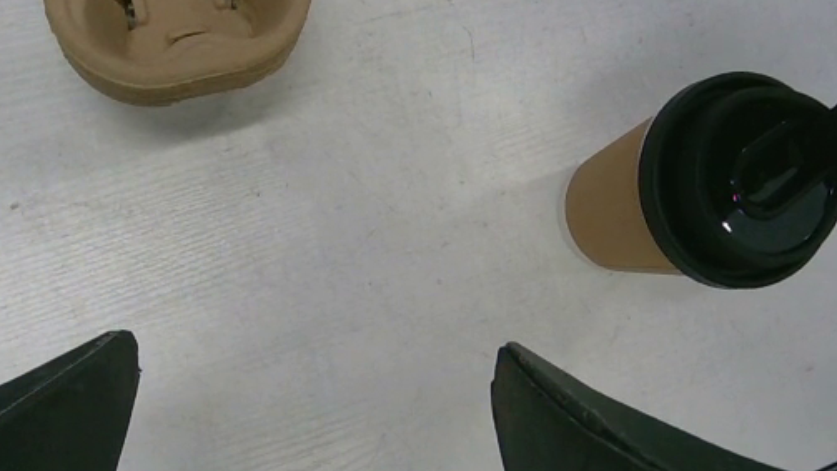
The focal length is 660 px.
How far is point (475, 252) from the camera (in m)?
0.344
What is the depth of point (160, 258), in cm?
31.4
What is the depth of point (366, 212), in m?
0.335
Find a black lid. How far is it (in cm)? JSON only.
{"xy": [724, 240], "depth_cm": 24.9}
